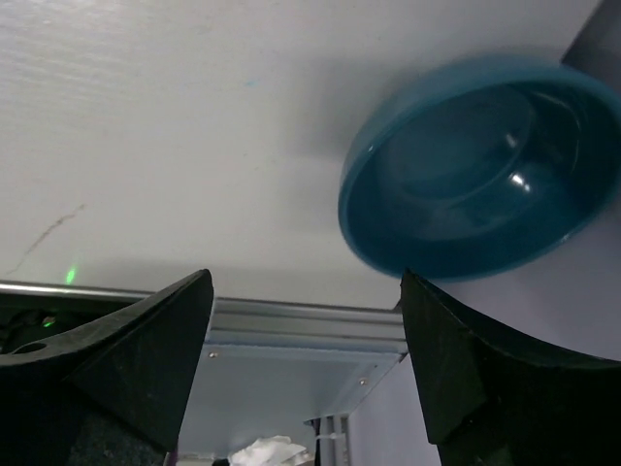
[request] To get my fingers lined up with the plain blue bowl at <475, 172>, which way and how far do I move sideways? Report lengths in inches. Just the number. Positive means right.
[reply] 3.5
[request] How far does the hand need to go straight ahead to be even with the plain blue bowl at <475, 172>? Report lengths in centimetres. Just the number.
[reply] 7.5
